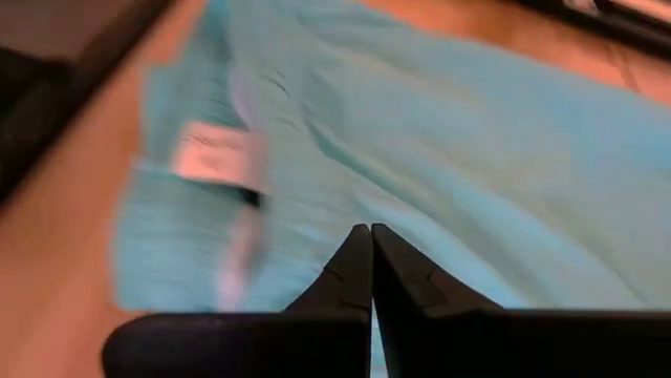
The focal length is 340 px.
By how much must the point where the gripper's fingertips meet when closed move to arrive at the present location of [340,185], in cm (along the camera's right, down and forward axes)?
(-0.8, -2.1, 10.7)

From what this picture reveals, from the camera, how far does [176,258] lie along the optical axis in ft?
0.595

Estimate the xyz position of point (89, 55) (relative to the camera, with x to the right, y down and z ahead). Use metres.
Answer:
(-0.171, -0.093, 0.235)

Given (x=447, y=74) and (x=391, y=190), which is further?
(x=447, y=74)

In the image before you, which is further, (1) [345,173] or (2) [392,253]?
(1) [345,173]

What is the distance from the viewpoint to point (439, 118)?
27.2 centimetres

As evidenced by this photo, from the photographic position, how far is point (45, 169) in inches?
7.52

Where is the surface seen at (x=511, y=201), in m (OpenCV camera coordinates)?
(0.127, 0.008, 0.245)

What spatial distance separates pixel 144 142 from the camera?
214 millimetres

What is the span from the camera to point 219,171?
208 millimetres

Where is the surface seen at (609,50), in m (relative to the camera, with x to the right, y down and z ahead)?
(0.350, -0.176, 0.430)

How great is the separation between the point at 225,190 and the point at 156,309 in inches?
2.94

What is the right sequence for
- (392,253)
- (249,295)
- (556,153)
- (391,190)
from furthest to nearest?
1. (556,153)
2. (391,190)
3. (249,295)
4. (392,253)

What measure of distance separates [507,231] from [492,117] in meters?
0.110

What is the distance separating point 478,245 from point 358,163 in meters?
0.094

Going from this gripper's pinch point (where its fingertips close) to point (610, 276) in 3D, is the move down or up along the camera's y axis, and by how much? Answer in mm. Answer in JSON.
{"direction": "down", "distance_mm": 42}

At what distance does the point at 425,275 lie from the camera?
71mm

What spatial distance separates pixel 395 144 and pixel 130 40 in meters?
0.213

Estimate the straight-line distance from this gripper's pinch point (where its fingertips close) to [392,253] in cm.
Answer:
2.6

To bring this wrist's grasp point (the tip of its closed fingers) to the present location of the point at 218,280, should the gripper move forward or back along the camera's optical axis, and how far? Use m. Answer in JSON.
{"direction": "forward", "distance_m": 0.068}

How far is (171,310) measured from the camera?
0.549 feet

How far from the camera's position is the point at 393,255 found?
0.268ft

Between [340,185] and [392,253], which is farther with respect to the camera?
[340,185]

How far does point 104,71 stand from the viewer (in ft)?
0.768

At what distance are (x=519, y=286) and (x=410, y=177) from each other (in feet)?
0.314

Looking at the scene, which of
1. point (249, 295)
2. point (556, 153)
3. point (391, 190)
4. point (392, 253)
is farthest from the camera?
point (556, 153)

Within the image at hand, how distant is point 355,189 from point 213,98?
0.395 ft
